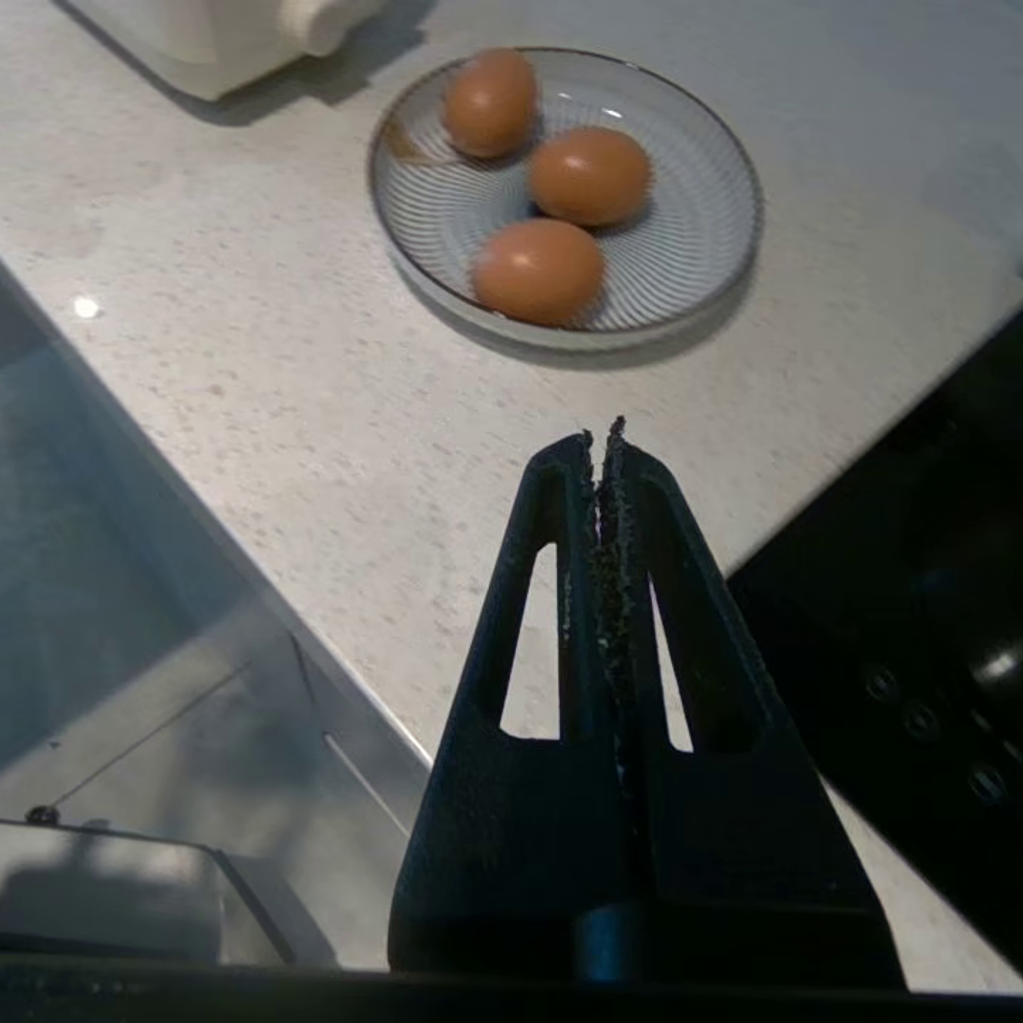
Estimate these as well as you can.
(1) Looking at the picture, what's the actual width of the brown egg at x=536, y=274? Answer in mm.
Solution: Close to 52 millimeters.
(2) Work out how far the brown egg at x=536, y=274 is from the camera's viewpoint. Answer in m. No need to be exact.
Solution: The depth is 0.37 meters.
